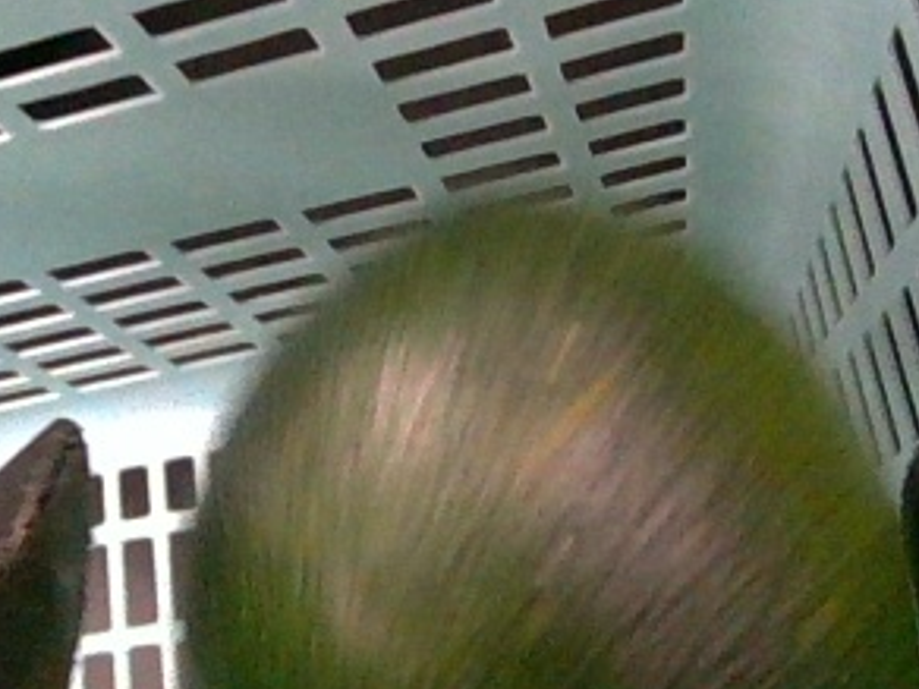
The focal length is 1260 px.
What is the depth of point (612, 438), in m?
0.09
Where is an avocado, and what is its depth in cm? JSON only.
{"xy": [549, 611], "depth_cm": 8.4}
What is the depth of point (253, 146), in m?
0.23
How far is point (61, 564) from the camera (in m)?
0.09
